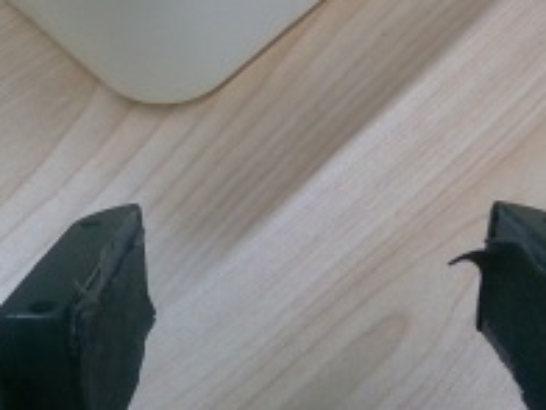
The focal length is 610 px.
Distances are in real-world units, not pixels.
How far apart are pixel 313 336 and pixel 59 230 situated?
7.8 centimetres

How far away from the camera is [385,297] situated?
0.162 m

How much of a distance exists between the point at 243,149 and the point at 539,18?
110 mm

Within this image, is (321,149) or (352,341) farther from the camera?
(321,149)

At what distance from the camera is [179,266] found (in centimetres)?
16.6

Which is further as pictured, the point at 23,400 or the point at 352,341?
the point at 352,341

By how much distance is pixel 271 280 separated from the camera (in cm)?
16.4

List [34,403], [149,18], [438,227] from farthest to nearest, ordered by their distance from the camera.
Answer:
1. [438,227]
2. [149,18]
3. [34,403]

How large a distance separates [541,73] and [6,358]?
0.595 feet

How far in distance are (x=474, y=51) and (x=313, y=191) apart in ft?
0.243

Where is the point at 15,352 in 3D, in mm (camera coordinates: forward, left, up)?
(71, 31, -18)

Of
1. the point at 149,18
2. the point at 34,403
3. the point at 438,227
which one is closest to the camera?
the point at 34,403

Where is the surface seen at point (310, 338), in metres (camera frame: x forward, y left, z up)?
(0.156, -0.010, -0.035)

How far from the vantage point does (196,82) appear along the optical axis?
179mm

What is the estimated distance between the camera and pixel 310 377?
152 mm

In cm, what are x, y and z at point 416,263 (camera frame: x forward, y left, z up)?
(16.6, -4.0, -1.6)

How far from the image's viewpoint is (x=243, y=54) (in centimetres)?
18.6

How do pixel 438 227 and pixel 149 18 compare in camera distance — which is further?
pixel 438 227

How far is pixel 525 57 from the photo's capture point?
0.199m

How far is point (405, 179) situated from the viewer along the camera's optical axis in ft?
0.585

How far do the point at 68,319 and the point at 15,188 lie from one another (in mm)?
119

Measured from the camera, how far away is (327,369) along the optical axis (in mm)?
153
